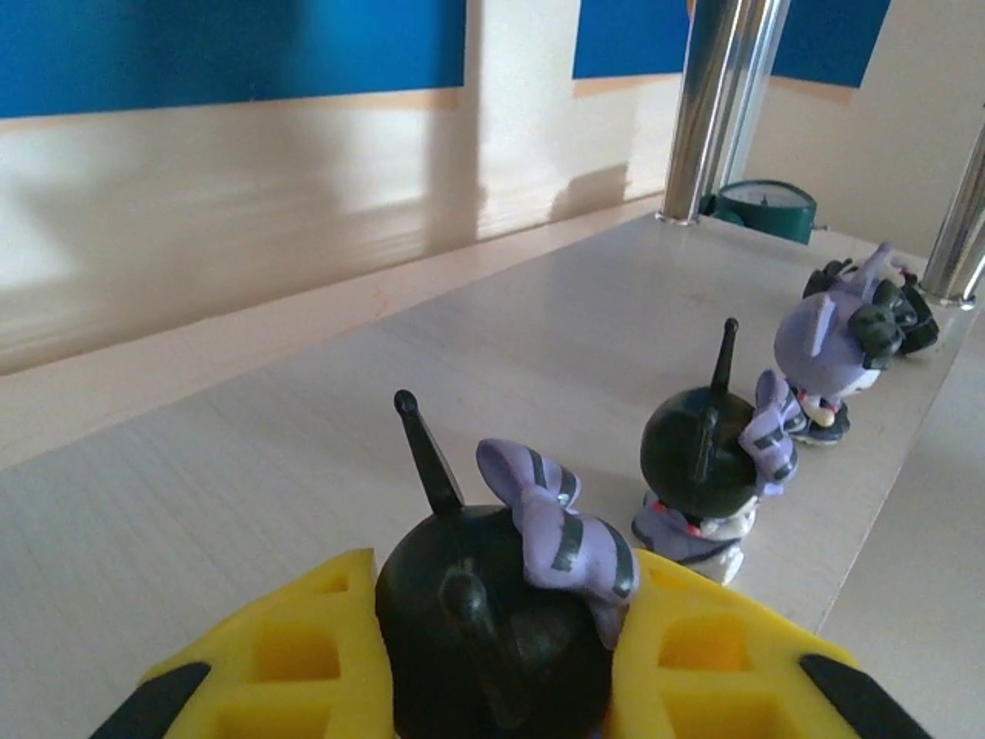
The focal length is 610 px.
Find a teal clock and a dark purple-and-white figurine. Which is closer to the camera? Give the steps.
Teal clock: pixel (767, 207), depth ≈ 49.3 cm
Dark purple-and-white figurine: pixel (576, 553), depth ≈ 7.3 cm
Comparison: 7.3 < 49.3
Answer: dark purple-and-white figurine
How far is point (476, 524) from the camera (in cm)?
8.1
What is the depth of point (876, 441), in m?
0.22
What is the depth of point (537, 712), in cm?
6.9
